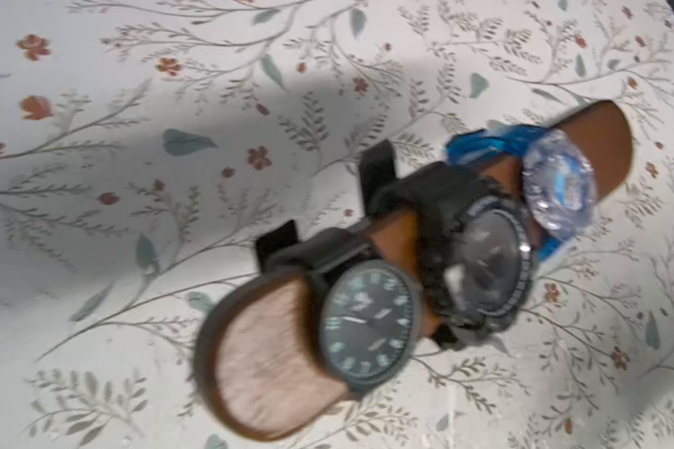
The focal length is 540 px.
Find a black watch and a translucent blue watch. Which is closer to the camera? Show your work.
Black watch: pixel (473, 218), depth ≈ 19.3 cm
Translucent blue watch: pixel (559, 171), depth ≈ 22.8 cm
Comparison: 19.3 < 22.8
Closer to the camera: black watch
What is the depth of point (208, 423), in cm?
28.6
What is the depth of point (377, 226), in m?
0.192
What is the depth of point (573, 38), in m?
0.578
